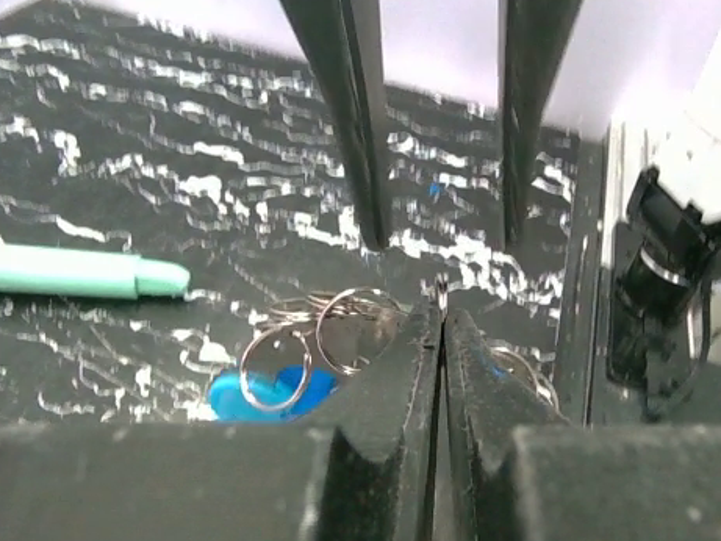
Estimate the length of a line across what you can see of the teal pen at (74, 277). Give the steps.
Physical size ≈ 3.4 cm
Opposite edges: (73, 296), (76, 250)
Size in pixels = √((76 − 73)² + (296 − 250)²) = 46 px
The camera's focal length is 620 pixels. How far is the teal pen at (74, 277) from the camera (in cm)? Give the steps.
Distance from the camera = focal length × physical size ÷ size in pixels = 620 × 3.4 ÷ 46 = 45.8 cm
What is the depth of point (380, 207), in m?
0.14
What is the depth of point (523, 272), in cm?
56.7
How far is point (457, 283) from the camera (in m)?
0.54
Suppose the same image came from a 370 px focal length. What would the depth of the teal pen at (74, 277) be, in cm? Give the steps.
Distance from the camera = focal length × physical size ÷ size in pixels = 370 × 3.4 ÷ 46 = 27.3 cm
